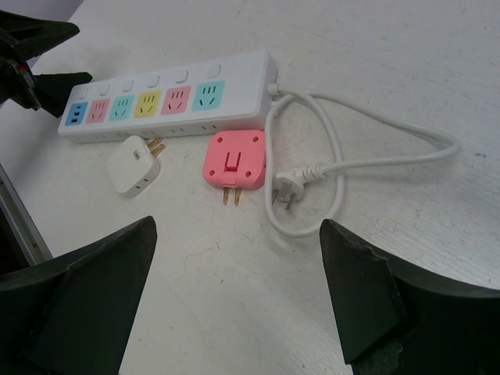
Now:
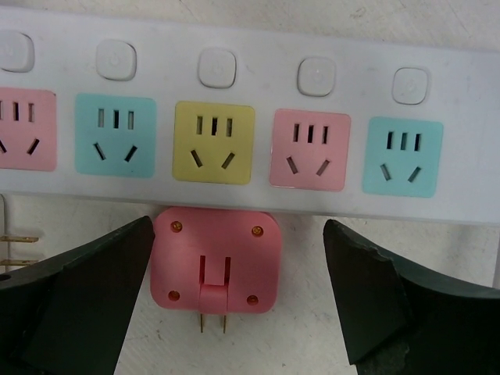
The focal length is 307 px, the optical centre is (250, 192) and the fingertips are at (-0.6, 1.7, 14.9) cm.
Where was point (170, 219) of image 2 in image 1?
[218, 137]
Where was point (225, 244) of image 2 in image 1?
[239, 146]
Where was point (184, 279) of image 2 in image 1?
[218, 164]
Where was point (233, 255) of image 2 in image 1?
[242, 151]
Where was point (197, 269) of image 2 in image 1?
[225, 159]
